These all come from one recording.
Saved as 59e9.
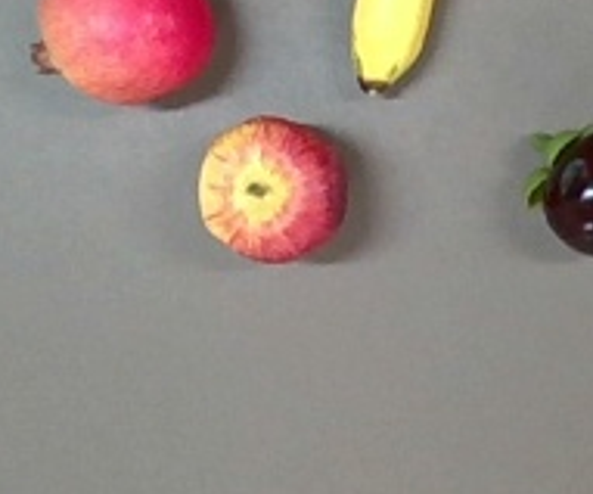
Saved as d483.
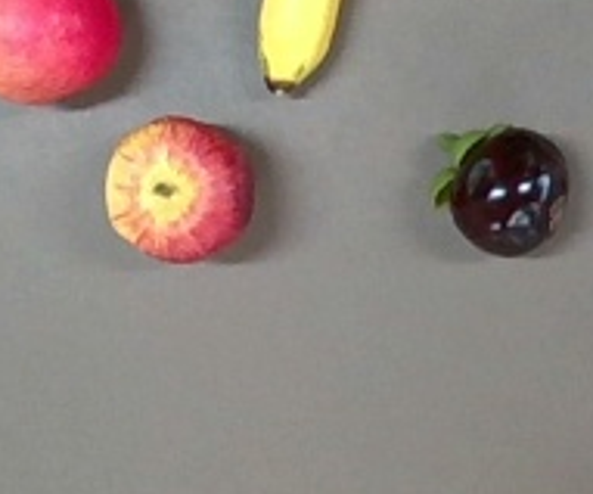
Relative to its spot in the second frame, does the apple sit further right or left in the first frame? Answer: Right
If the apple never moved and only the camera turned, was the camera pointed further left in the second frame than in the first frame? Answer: No
